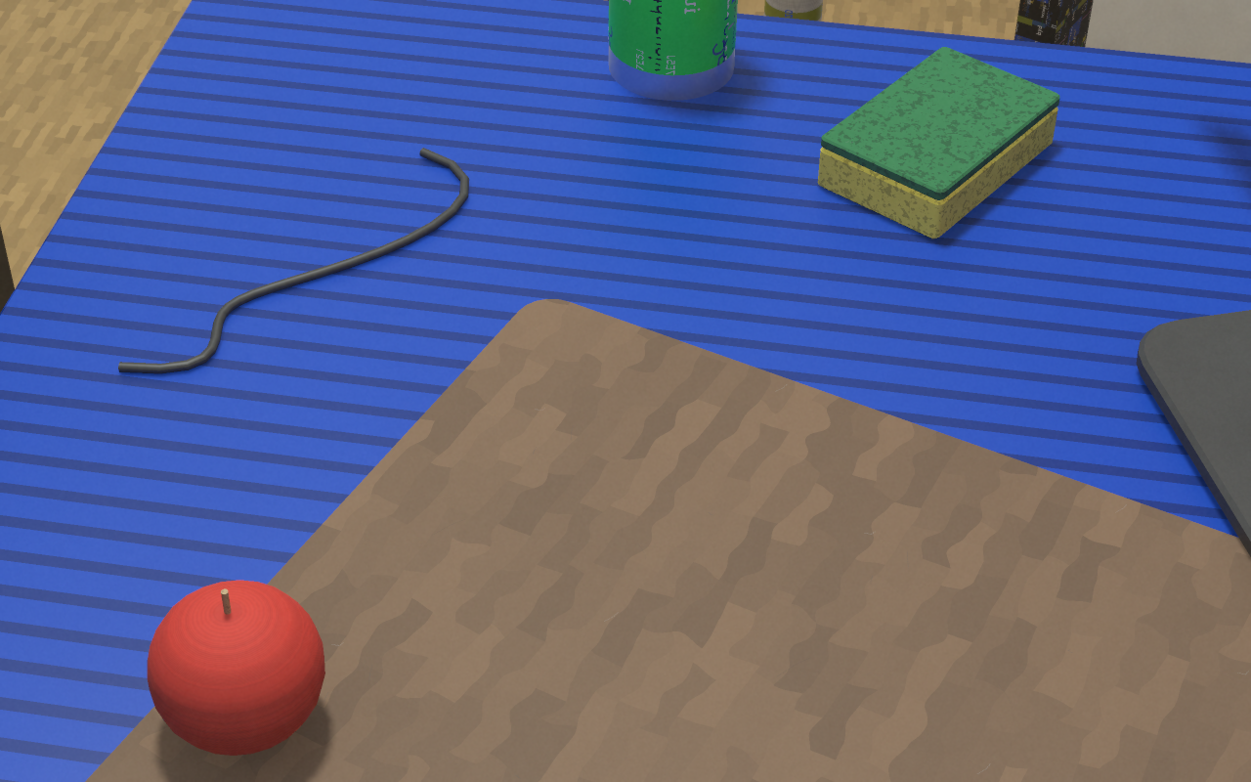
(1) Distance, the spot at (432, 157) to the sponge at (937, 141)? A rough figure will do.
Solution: 0.24 m
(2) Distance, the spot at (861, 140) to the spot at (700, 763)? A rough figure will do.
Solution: 0.36 m
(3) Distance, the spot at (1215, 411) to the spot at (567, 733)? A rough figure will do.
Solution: 0.32 m
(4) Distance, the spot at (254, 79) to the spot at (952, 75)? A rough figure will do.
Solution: 0.35 m
